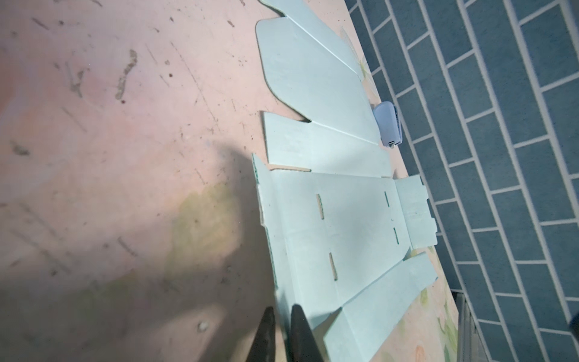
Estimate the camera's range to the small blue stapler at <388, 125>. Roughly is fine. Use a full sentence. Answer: From where the picture was taken, the small blue stapler at <388, 125> is about 12 inches away.
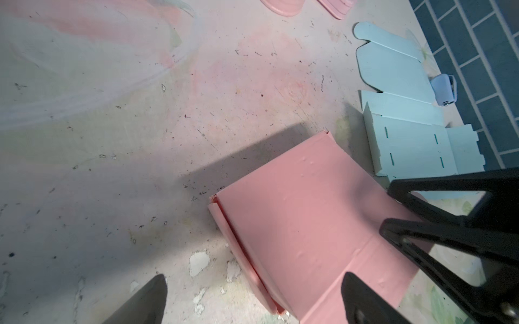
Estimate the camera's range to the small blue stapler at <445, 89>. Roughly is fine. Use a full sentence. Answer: From where the picture was taken, the small blue stapler at <445, 89> is about 15 inches away.
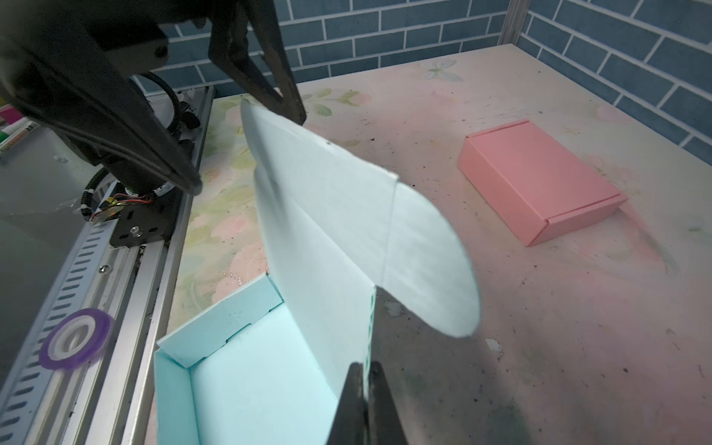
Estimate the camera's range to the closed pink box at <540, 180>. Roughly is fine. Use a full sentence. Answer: From where the picture was taken, the closed pink box at <540, 180> is about 11 inches away.
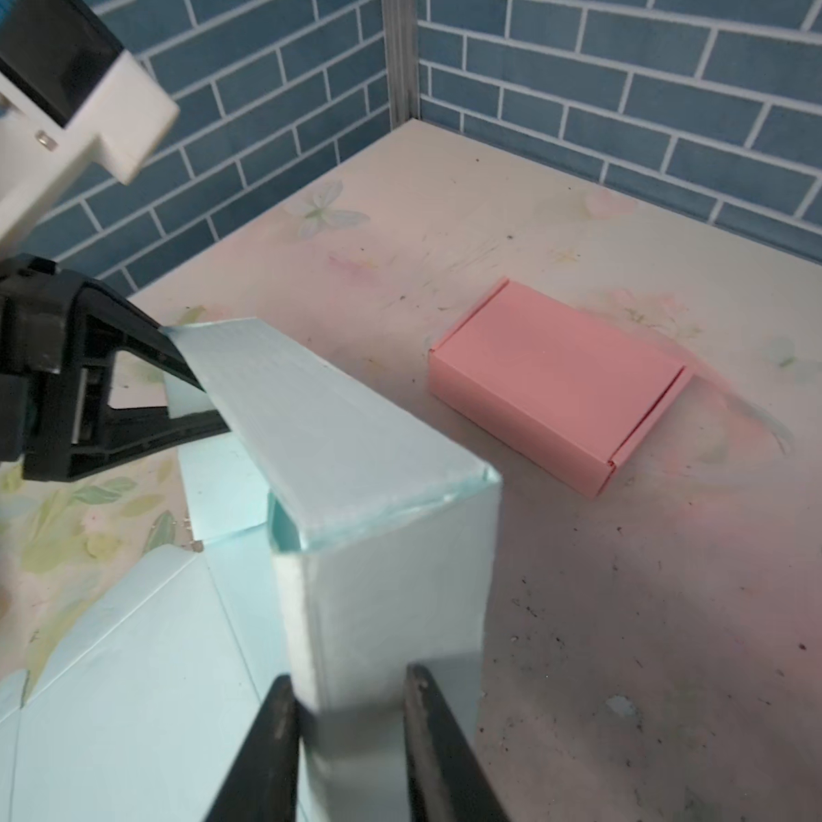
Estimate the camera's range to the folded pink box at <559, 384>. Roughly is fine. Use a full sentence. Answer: From where the picture was taken, the folded pink box at <559, 384> is about 13 inches away.
